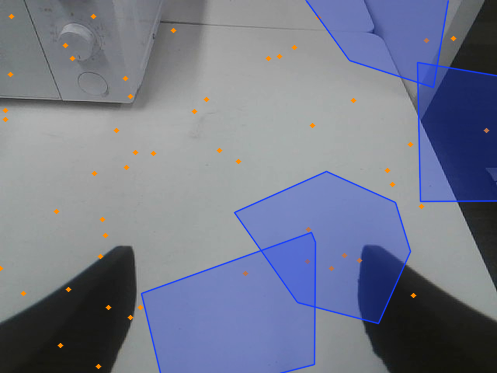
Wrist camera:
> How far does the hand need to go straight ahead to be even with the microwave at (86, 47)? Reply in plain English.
Roughly 0.357 meters ahead of the tips.
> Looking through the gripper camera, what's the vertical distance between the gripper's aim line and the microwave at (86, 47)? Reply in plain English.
Approximately 0.046 meters up.
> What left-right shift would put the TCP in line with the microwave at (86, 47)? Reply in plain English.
About 0.173 meters left.
